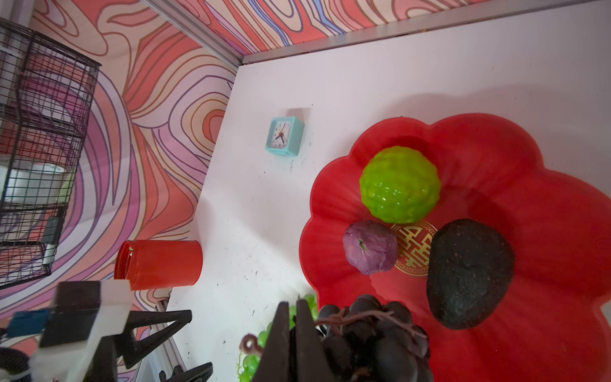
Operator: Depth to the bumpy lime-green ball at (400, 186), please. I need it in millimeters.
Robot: The bumpy lime-green ball at (400, 186) sits about 206 millimeters away.
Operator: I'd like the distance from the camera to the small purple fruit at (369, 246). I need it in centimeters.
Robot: It's about 22.8 centimeters away.
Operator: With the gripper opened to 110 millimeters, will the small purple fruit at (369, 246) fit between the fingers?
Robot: yep
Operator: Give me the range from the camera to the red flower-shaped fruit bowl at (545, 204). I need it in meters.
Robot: That's 0.167 meters.
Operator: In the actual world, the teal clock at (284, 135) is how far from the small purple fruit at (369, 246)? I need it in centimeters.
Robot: They're about 24.1 centimeters apart.
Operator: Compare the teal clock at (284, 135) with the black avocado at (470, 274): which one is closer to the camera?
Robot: The black avocado is closer.
